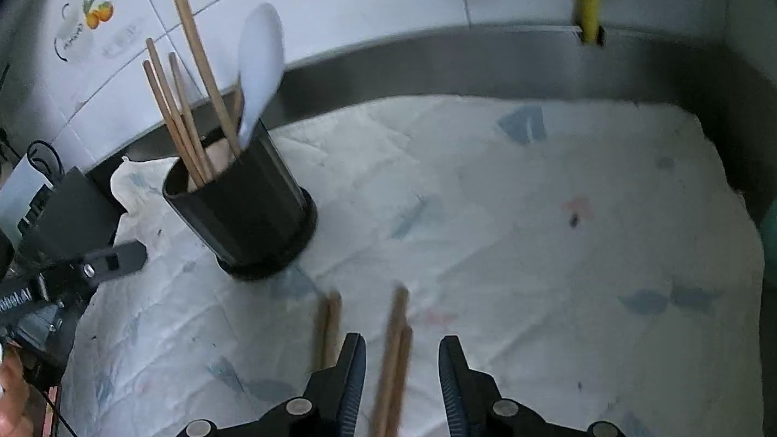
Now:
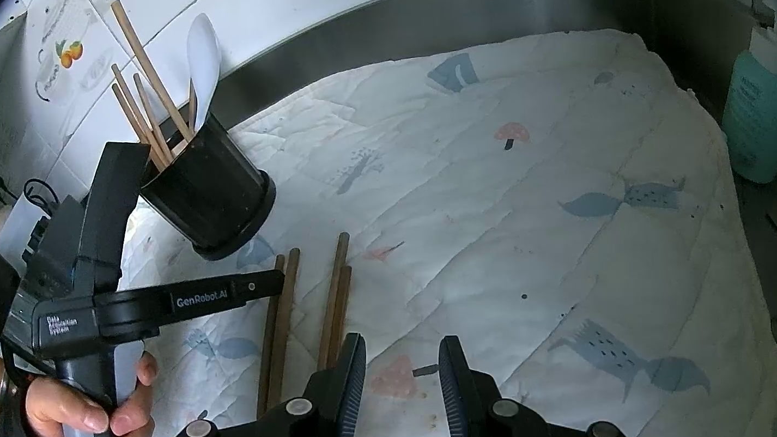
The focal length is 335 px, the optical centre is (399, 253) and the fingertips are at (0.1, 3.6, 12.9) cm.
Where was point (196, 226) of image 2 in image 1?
[225, 240]
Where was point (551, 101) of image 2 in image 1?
[615, 178]
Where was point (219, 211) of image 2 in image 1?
[252, 227]
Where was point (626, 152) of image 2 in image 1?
[680, 251]
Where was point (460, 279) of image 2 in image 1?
[523, 361]
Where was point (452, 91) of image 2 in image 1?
[518, 143]
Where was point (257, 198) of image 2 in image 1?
[297, 221]
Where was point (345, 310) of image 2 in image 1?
[405, 379]
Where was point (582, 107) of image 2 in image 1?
[643, 192]
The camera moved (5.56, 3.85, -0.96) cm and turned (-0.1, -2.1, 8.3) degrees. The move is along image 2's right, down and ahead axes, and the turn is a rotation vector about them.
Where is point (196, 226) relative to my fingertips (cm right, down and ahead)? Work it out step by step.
In image 1: (225, 240)
Lens distortion: too large to triangulate
Depth ≈ 26.8 cm
Right of the camera ≈ -18.7 cm
Down from the camera ≈ -2.5 cm
Offset = (right, down, depth) − fingertips = (-18.7, -2.5, 26.8) − (0.1, 3.6, 12.9) = (-18.8, -6.1, 13.9) cm
Between the fingers? no
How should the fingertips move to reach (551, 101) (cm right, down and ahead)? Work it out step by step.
In image 1: (615, 178)
Lens distortion: too large to triangulate
Depth ≈ 24.6 cm
Right of the camera ≈ 13.1 cm
Down from the camera ≈ -13.2 cm
Offset = (right, down, depth) − fingertips = (13.1, -13.2, 24.6) − (0.1, 3.6, 12.9) = (13.0, -16.8, 11.7) cm
Between the fingers? no
